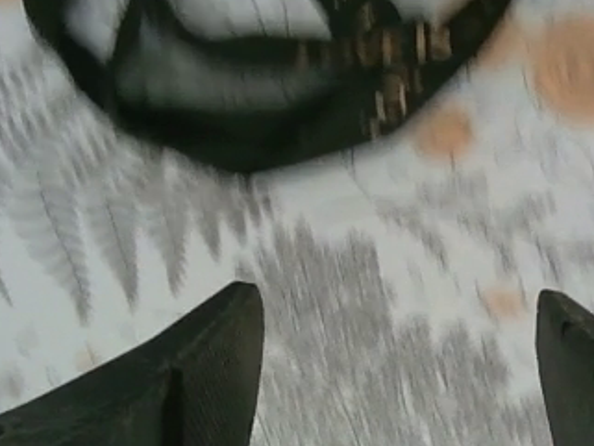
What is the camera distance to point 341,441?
28.5cm

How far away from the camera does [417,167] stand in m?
0.263

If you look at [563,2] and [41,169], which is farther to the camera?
[41,169]

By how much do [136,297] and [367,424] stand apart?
0.101 meters

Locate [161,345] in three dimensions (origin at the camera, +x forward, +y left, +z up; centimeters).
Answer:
(11.3, 2.0, -1.8)

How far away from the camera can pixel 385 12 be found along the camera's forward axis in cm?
24.9

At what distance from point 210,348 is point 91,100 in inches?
7.05

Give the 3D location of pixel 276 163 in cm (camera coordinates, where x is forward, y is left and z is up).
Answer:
(26.2, 0.7, 2.1)

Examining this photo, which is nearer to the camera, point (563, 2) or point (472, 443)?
point (563, 2)

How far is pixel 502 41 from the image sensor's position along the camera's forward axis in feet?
0.825

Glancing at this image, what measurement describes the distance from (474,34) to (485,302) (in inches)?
3.90

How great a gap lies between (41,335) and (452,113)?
0.584 feet

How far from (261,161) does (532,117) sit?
0.099 meters

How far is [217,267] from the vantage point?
0.917 ft

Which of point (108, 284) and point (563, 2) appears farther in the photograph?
point (108, 284)

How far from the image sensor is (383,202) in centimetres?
26.7

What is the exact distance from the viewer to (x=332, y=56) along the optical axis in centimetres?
24.8

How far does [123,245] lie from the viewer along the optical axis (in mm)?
283

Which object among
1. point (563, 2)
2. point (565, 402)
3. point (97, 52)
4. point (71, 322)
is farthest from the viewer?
point (71, 322)

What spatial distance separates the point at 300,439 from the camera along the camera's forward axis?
287mm

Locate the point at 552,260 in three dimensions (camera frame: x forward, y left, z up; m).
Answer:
(0.262, -0.096, -0.014)

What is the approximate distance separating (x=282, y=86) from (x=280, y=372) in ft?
0.359

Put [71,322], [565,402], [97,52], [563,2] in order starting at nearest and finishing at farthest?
[565,402], [563,2], [97,52], [71,322]
